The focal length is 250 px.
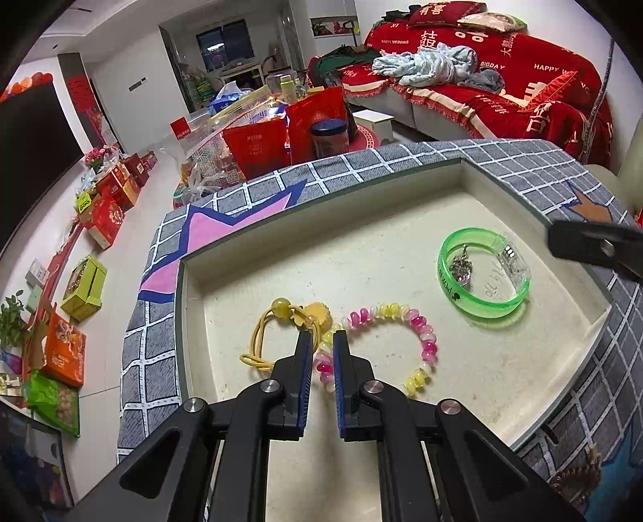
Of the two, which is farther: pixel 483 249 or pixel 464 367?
pixel 483 249

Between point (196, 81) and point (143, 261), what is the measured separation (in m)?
4.959

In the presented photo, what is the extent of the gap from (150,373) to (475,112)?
130.4 cm

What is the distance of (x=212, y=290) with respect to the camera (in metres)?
0.194

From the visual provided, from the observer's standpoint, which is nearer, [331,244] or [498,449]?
[498,449]

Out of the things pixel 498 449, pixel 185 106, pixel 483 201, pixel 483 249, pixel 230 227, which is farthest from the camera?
pixel 185 106

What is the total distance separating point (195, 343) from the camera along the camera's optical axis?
0.498ft

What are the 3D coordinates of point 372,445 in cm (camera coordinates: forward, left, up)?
(11.0, -2.6, -9.3)

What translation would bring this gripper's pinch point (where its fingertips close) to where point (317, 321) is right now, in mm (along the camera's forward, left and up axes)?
(24, 4, 6)

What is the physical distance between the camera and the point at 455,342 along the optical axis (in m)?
0.136

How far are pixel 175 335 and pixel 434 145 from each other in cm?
37.1

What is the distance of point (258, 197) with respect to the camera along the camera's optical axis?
0.903 ft

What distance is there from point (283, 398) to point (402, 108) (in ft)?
5.497

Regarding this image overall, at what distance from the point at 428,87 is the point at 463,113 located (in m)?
0.343

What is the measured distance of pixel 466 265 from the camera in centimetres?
16.3

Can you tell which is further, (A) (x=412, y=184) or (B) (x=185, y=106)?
(B) (x=185, y=106)

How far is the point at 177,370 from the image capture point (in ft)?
0.394

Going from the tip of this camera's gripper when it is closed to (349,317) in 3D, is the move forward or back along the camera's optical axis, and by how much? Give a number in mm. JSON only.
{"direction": "forward", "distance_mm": 29}

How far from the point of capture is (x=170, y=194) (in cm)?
165.7

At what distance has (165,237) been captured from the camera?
26.2 cm

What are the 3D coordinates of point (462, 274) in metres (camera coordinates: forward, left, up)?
(0.159, -0.099, 0.001)

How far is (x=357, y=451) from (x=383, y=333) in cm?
7.4

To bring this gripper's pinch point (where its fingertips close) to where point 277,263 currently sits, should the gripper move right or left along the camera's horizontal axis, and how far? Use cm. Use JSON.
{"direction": "left", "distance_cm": 3.8}

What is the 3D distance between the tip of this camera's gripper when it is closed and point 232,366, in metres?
0.072

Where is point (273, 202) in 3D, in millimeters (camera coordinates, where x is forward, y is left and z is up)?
(265, 56, 80)

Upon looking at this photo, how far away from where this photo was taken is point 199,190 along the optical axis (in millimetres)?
593

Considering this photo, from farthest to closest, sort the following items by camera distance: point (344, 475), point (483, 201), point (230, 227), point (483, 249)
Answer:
1. point (230, 227)
2. point (483, 201)
3. point (483, 249)
4. point (344, 475)
